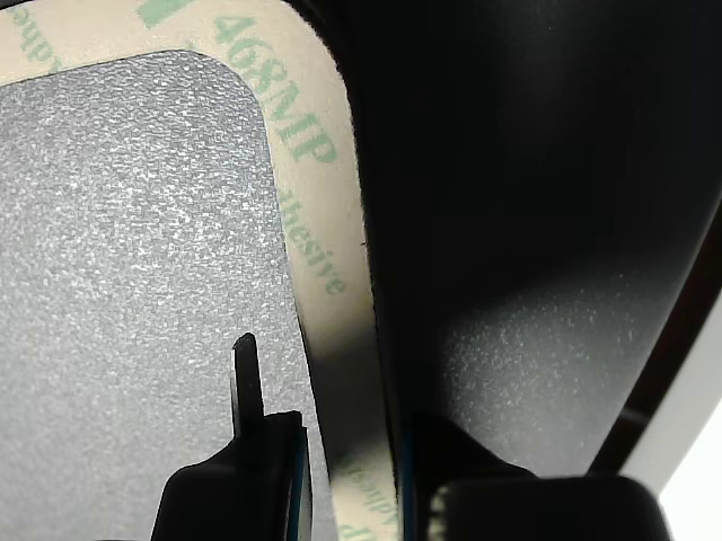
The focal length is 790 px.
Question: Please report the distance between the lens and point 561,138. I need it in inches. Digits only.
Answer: 5.0

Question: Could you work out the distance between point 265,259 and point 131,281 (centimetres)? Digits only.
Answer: 2.8

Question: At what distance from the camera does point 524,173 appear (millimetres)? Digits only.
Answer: 130

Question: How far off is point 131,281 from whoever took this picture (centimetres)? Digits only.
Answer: 14.6

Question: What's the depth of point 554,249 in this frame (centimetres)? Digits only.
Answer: 13.8

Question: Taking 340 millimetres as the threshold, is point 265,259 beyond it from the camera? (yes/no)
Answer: no

